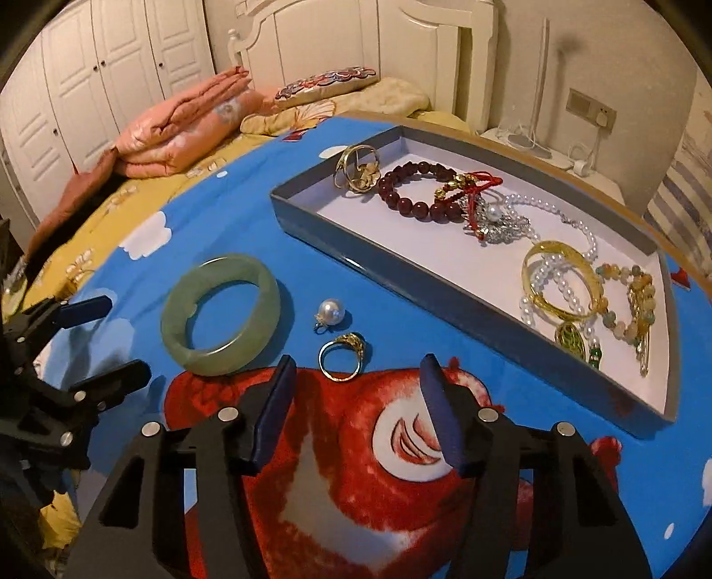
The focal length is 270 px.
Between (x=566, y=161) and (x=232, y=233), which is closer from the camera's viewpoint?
(x=232, y=233)

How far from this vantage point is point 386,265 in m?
0.140

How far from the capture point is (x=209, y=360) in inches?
4.73

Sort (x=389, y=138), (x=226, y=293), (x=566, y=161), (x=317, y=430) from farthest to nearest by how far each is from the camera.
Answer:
1. (x=566, y=161)
2. (x=389, y=138)
3. (x=226, y=293)
4. (x=317, y=430)

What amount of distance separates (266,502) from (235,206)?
0.229 metres

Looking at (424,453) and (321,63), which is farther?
(321,63)

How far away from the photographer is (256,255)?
0.599 ft

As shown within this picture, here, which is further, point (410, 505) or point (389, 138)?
point (389, 138)

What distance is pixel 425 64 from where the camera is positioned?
711mm

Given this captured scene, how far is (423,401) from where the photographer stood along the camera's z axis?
0.380ft

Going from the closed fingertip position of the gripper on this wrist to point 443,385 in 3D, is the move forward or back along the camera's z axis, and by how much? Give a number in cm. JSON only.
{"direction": "back", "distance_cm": 4.3}

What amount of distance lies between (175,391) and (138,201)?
0.911 metres

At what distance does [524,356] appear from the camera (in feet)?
0.368

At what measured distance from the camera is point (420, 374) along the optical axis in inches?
4.47

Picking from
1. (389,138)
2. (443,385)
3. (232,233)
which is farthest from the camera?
(389,138)

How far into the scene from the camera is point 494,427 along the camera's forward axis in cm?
6.3

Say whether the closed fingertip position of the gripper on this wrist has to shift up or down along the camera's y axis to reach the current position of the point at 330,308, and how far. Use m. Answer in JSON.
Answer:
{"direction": "up", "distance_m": 0.029}

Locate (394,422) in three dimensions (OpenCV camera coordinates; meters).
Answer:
(0.016, 0.056, 0.111)

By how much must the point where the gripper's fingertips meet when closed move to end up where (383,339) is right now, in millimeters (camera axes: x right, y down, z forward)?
(12, -14, 9)

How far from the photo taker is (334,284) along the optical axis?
16.2cm

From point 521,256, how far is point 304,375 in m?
0.157

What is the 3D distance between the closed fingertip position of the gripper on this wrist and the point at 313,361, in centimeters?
2.3

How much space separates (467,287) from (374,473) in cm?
11.2

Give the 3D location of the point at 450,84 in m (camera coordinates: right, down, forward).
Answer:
(0.327, -0.740, 0.718)

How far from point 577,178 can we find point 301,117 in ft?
2.502

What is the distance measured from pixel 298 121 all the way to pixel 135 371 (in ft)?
2.762

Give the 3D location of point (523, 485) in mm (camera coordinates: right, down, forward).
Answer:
(76, 87, 85)
